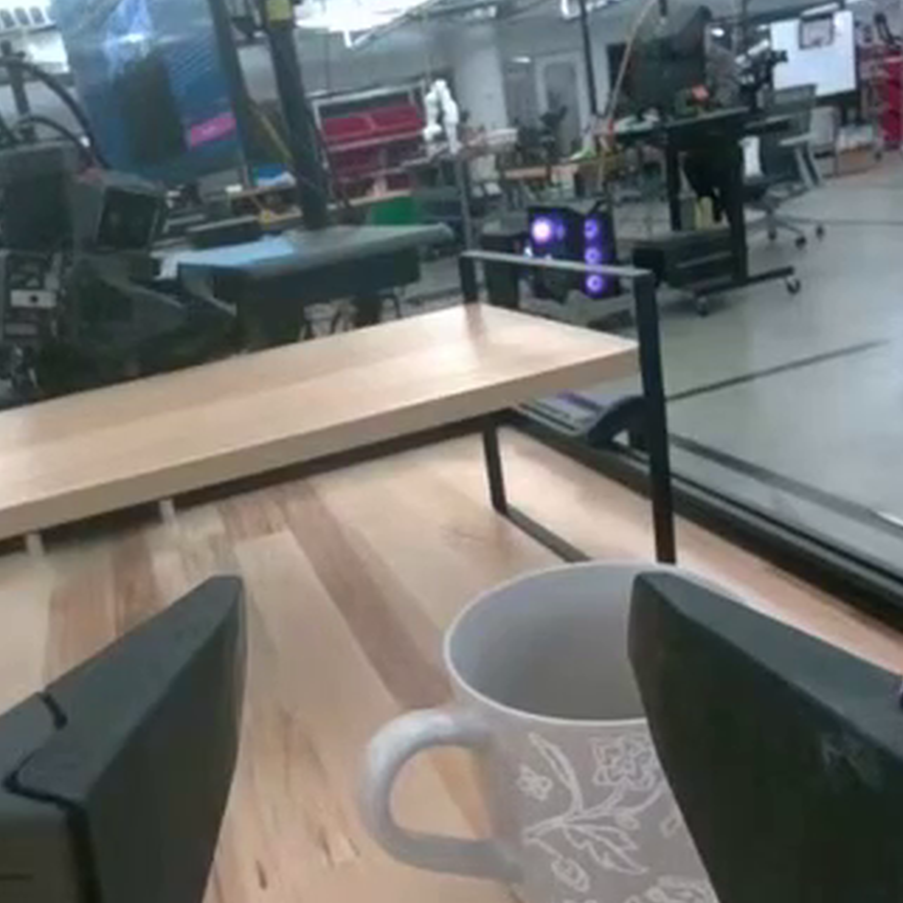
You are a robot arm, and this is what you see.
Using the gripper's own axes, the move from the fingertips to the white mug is 6.0 centimeters to the right, 14.7 centimeters down and 11.1 centimeters forward.
